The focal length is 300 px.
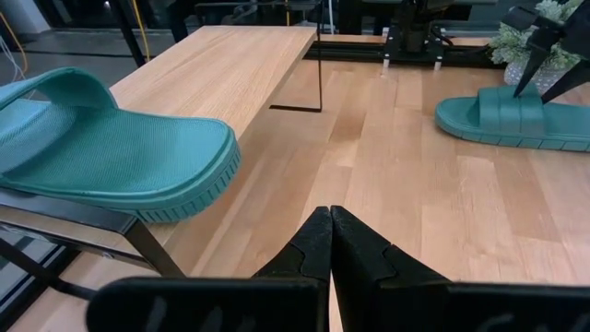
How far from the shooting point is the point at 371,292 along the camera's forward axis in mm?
58

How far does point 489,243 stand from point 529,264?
0.122 feet

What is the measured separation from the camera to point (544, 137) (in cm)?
41.0

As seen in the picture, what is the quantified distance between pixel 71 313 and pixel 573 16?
644 mm

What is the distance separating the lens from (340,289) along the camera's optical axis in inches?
3.22

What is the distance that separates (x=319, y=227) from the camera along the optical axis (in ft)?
0.28

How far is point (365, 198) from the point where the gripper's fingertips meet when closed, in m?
0.28

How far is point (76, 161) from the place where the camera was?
209mm

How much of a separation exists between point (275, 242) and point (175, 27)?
8.395 feet

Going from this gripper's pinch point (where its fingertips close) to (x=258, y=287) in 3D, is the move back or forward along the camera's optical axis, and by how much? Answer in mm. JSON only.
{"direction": "back", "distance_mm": 75}

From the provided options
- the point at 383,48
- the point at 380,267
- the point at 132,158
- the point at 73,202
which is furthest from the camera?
the point at 383,48

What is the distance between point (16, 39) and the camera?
335.4 cm

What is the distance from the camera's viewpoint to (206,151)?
0.611 feet

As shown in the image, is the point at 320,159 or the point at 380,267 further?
the point at 320,159

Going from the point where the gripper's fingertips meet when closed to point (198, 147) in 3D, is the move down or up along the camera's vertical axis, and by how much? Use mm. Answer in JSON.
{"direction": "up", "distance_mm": 33}

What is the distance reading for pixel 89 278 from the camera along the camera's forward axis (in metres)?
0.32

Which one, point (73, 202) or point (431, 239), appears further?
point (431, 239)

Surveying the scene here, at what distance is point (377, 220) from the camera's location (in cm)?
35.1

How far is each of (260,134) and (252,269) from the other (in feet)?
0.82

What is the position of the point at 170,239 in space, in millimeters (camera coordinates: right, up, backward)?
(-79, -43, -184)

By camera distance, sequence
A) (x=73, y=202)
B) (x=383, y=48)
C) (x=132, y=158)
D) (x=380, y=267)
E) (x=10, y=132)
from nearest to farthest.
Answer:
(x=380, y=267) → (x=73, y=202) → (x=132, y=158) → (x=10, y=132) → (x=383, y=48)

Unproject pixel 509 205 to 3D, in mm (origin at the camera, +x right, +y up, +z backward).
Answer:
(254, -43, -355)

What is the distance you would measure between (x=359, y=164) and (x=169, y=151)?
0.29m

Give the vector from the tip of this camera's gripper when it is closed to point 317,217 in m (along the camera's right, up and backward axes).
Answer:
(-0.004, 0.004, 0.016)

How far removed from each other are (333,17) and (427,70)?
1.509ft

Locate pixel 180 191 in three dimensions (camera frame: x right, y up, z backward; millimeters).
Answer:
(-68, -13, -173)

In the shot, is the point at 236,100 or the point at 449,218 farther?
the point at 449,218
